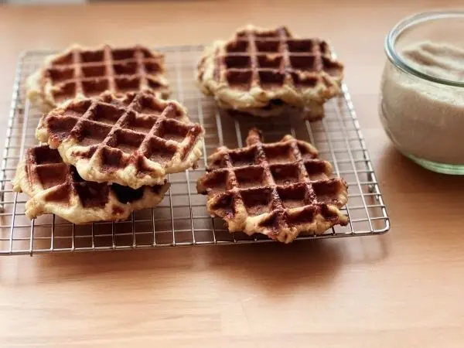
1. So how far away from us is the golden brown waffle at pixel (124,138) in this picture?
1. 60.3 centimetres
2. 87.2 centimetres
1
